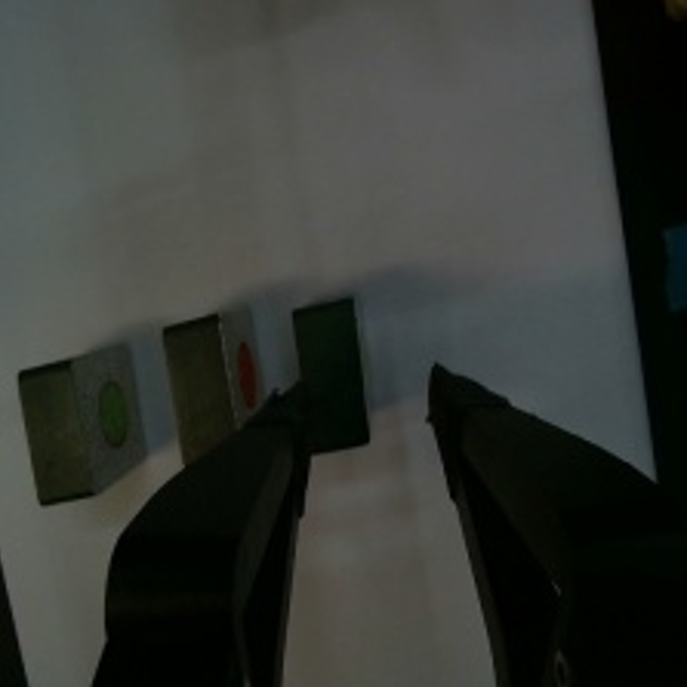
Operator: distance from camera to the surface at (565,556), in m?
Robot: 0.072 meters
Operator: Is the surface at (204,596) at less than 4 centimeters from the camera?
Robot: no
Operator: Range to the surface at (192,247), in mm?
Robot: 196 millimeters
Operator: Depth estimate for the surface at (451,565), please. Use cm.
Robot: 19.6 centimeters
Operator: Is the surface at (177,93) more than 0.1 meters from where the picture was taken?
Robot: yes
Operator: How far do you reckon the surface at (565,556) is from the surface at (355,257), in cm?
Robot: 13.1 centimeters
